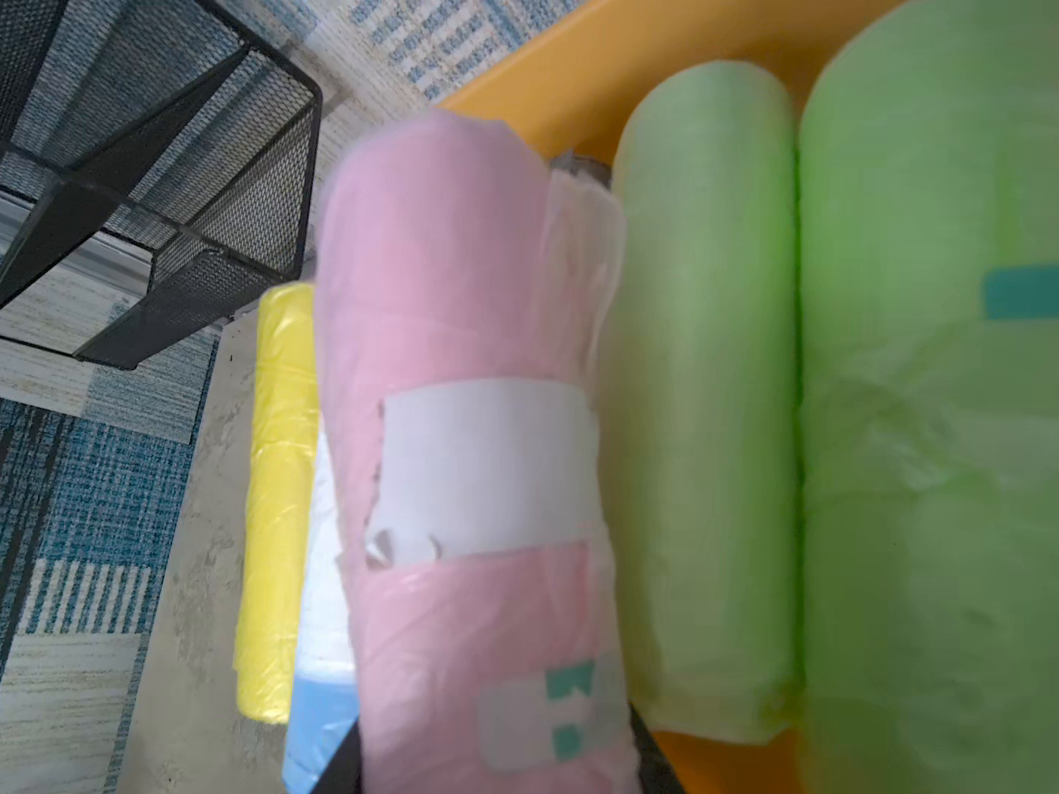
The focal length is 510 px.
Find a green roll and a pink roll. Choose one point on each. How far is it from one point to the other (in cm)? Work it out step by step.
Green roll: pixel (695, 358), depth: about 10.8 cm
Pink roll: pixel (469, 248), depth: about 7.9 cm
Difference across the image: about 4.8 cm
Depth difference = 10.8 - 7.9 = 2.9 cm
Distance = sqrt(difference across the image^2 + depth difference^2) = sqrt(4.8^2 + 2.9^2) = 5.6 cm
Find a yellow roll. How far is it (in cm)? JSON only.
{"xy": [285, 404], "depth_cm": 16.9}
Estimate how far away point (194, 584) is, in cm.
48.5
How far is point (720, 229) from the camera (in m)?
0.11
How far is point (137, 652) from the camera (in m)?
0.58
